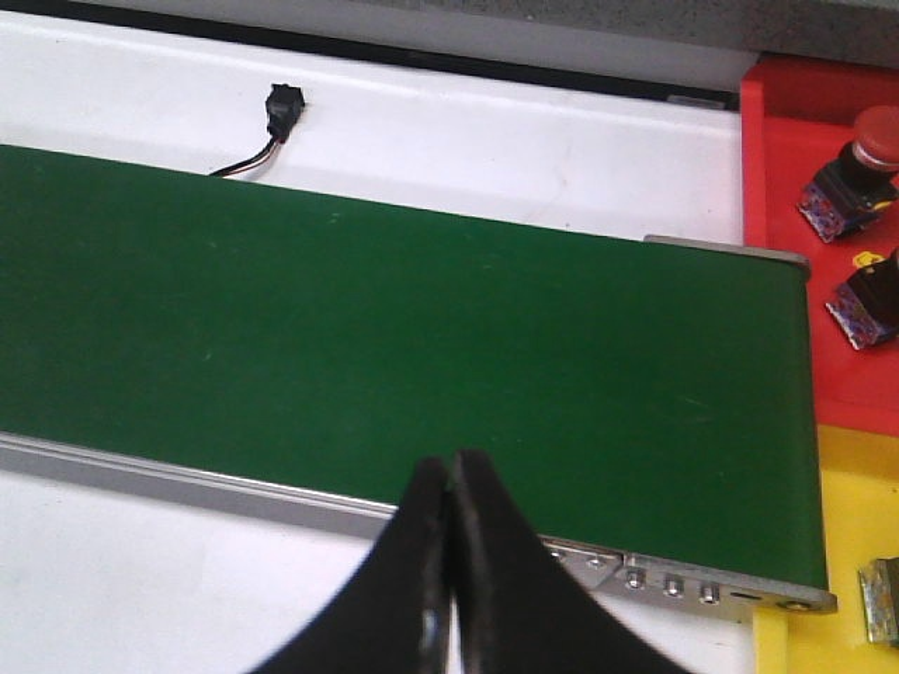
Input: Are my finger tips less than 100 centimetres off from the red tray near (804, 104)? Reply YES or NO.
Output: YES
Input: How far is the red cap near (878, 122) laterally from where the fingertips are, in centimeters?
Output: It comes to 21.9 centimetres right.
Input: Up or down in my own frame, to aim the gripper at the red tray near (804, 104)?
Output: It's up.
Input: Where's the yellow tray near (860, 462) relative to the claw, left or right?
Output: Right for the yellow tray near (860, 462).
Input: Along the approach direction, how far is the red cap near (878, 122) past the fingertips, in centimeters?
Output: It's 27.8 centimetres.
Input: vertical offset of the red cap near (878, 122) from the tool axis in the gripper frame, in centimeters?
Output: Target offset 4.0 centimetres up.
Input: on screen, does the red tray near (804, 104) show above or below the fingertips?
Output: The red tray near (804, 104) appears above the fingertips in the picture.
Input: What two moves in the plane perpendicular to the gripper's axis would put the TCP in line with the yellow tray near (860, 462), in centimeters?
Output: You'd move 19.9 centimetres right and 11.4 centimetres down.
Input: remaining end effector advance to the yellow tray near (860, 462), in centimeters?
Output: Around 19.9 centimetres to go.
